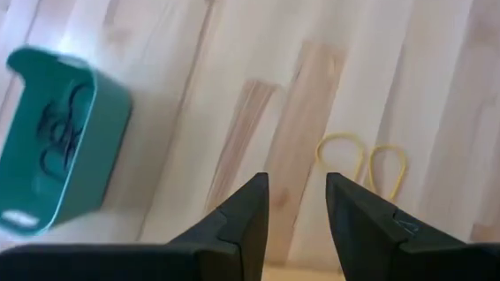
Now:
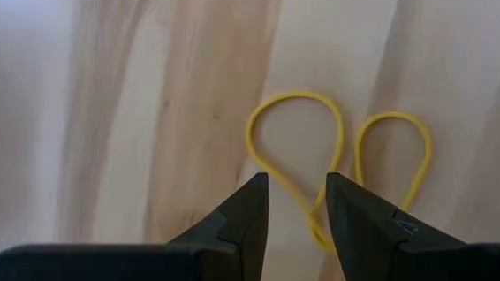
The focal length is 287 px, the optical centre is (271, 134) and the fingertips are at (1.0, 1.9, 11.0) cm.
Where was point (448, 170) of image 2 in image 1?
[414, 175]
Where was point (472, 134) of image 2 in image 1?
[425, 158]
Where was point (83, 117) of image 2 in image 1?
[233, 141]
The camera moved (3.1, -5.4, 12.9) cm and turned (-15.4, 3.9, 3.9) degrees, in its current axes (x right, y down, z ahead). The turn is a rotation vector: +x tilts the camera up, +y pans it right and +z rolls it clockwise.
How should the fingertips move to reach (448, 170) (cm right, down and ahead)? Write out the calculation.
Same point in image 1: (414, 175)
Lens distortion: small
With the camera's turn undone = (414, 175) rotated by (15.4, -3.9, -3.9) degrees = (390, 88)
Parallax in y = 88 − 170 = -82 px
Pixels from centre = 88 − 134 = -46 px
Depth = (focal length × move down − pixels from centre × move ahead) ÷ parallax = (287 × (-5.4) − (-46) × 12.9) ÷ (-82) = (-1549.8 − (-593.4)) ÷ (-82) = -956.4 ÷ (-82) = 11.7 cm
Right of the camera = (x − centre x) × depth ÷ focal length = (448 − 271) × 11.7 ÷ 287 = 7.2 cm
Down from the camera = (y − centre y) × depth ÷ focal length = (170 − 134) × 11.7 ÷ 287 = 1.5 cm
From the fingertips = (right, down, depth) − fingertips = (7.2, 1.5, 11.7) − (1.0, 1.9, 11.0) = (6.2, -0.4, 0.7) cm
If I closed now, would that point be between the fingertips? no
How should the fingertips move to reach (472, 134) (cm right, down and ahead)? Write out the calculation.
Same point in image 1: (425, 158)
Lens distortion: small
With the camera's turn undone = (425, 158) rotated by (15.4, -3.9, -3.9) degrees = (402, 71)
Parallax in x = 402 − 472 = -70 px
Pixels from centre = 402 − 271 = 131 px
Depth = (focal length × move right − pixels from centre × move ahead) ÷ parallax = (287 × 3.1 − 131 × 12.9) ÷ (-70) = (889.7 − 1689.9) ÷ (-70) = -800.2 ÷ (-70) = 11.4 cm
Right of the camera = (x − centre x) × depth ÷ focal length = (472 − 271) × 11.4 ÷ 287 = 8.0 cm
Down from the camera = (y − centre y) × depth ÷ focal length = (134 − 134) × 11.4 ÷ 287 = 0.0 cm
From the fingertips = (right, down, depth) − fingertips = (8.0, 0.0, 11.4) − (1.0, 1.9, 11.0) = (7.0, -1.9, 0.4) cm
If I closed now, would that point be between the fingertips? no
